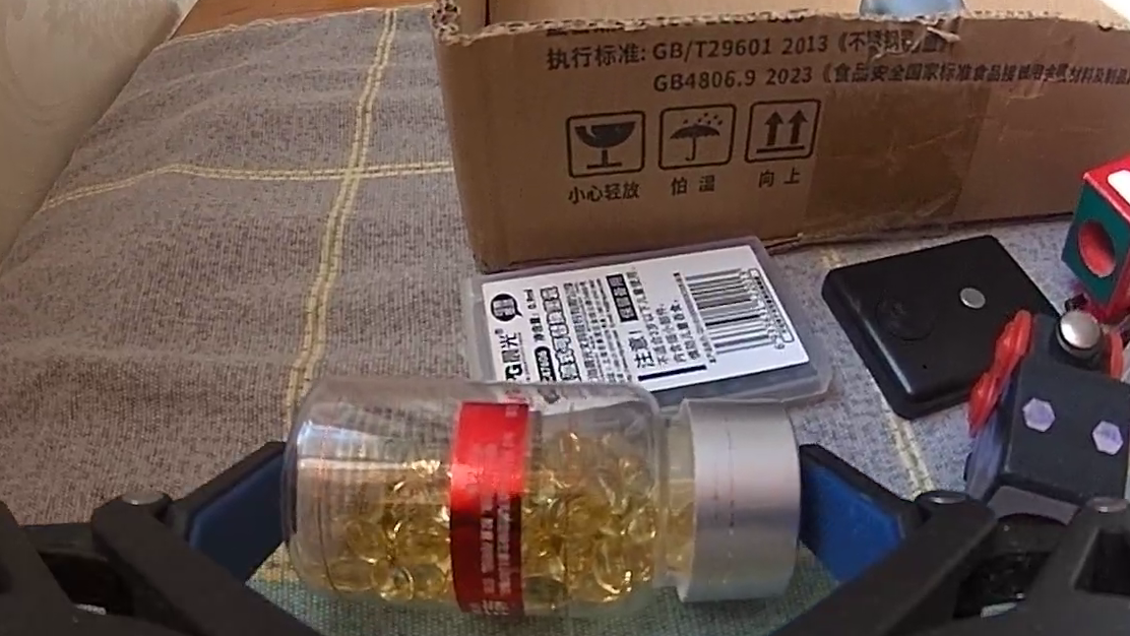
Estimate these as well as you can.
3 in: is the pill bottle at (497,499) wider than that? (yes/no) no
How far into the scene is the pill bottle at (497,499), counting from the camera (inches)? approx. 4.6 in
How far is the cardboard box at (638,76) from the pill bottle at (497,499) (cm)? approx. 11.0 cm
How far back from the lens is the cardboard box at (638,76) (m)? approx. 0.180 m
